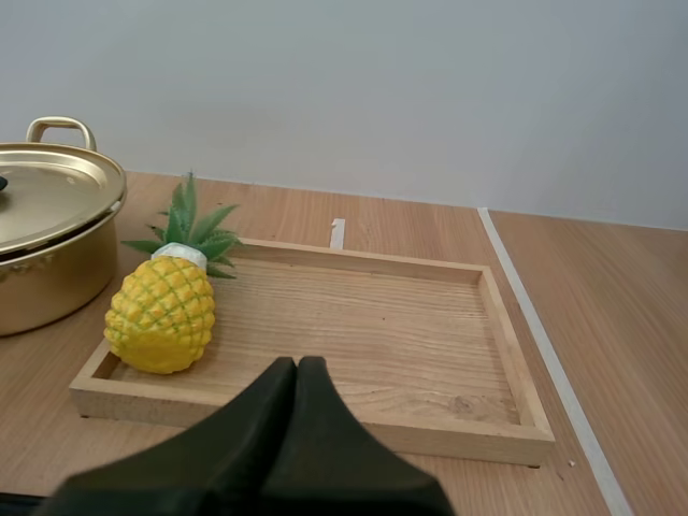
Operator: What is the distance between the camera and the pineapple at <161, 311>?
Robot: Around 22.0 cm.
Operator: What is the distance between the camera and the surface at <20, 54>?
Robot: Around 41.6 cm.
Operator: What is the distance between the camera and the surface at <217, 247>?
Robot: Around 27.9 cm.
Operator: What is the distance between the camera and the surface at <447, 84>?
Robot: Around 41.1 cm.
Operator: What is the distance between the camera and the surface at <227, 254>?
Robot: Around 34.9 cm.
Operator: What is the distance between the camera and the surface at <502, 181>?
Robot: Around 46.8 cm.
